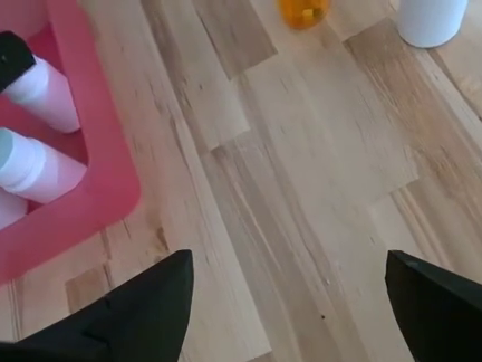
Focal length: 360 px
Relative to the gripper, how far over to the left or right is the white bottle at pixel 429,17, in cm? Roughly 9.3 centimeters to the right.
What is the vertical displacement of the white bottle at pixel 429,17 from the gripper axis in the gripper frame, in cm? You need 8.5 centimeters up.
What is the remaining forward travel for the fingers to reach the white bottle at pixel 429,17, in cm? Around 15.2 centimeters forward.
